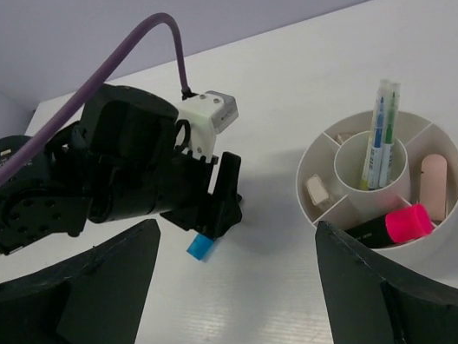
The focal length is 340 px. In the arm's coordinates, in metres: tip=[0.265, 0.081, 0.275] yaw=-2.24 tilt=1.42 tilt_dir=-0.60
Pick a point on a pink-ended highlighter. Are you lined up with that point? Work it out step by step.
Pink-ended highlighter: pixel (400, 226)
Spot straight below the gripper: (351, 318)
Gap right in the picture: about 0.066 m
Gap up in the picture: about 0.055 m
Picture right, in the arm's axes = (cos(yaw), sin(yaw)) = (cos(-2.24), sin(-2.24)) = (-0.620, -0.784)
Picture up, in the arm's axes = (-sin(yaw), cos(yaw)) = (0.784, -0.620)
Move = gap right * picture right + gap up * picture up = 0.066 * (-0.620, -0.784) + 0.055 * (0.784, -0.620) = (0.002, -0.086) m
Target = tip + move = (0.265, 0.081) + (0.002, -0.086) = (0.267, -0.005) m
Length of the move = sqrt(0.002^2 + (-0.086)^2) = 0.086 m
Lined up (within 0.02 m)? 0.086 >= 0.02, so no
